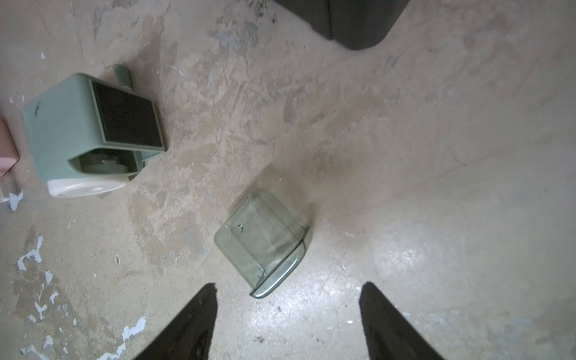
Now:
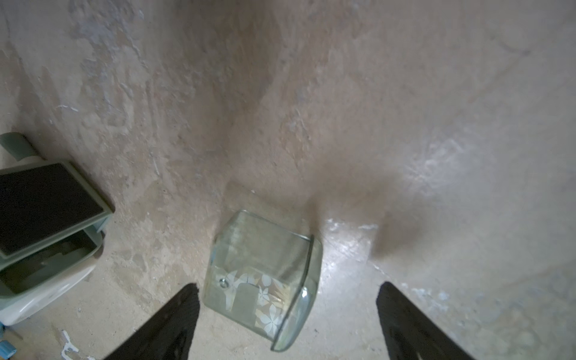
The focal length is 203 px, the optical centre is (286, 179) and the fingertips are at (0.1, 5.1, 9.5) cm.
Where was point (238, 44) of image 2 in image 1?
[312, 89]
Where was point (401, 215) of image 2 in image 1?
[372, 234]
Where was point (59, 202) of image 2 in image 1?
[141, 125]
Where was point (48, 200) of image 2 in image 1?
[136, 121]
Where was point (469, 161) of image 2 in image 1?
[422, 214]
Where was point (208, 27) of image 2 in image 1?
[299, 72]
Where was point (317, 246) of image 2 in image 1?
[309, 236]
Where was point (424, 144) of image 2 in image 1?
[399, 193]
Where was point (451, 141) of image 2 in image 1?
[414, 197]
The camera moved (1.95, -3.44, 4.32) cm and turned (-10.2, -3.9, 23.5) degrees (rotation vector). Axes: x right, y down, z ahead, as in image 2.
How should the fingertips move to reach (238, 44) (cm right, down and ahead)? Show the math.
Match in image 1: (312, 89)
Lens distortion: small, but non-square pixels can throw off triangulation
Depth by eye: about 9.3 cm
Right of the camera: about -2.2 cm
Down from the camera: about -5.8 cm
Offset = (right, down, depth) - fingertips = (-2.2, -5.8, 9.3) - (0.1, 5.1, 9.5) = (-2.3, -10.9, -0.2) cm
Is that point where the fingertips would close? no
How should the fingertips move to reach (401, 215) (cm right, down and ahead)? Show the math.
Match in image 1: (372, 234)
Lens distortion: small
With the camera's turn undone = (372, 234) rotated by (10.2, 3.9, -23.5) degrees = (395, 157)
Parallax in y = 157 - 215 = -58 px
Pixels from centre = 157 - 179 = -22 px
Depth = (focal length * move down - pixels from centre * move ahead) / parallax = (203 * (-3.44) - (-22) * 4.32) / (-58) = (-698.32 - (-95.04)) / (-58) = -603.28 / (-58) = 10.4 cm
Right of the camera = (x - centre x) * depth / focal length = (401 - 286) * 10.4 / 203 = 5.9 cm
Down from the camera = (y - centre y) * depth / focal length = (215 - 179) * 10.4 / 203 = 1.8 cm
Offset = (right, down, depth) - fingertips = (5.9, 1.8, 10.4) - (0.1, 5.1, 9.5) = (5.8, -3.3, 0.9) cm
Is that point where the fingertips would close? no
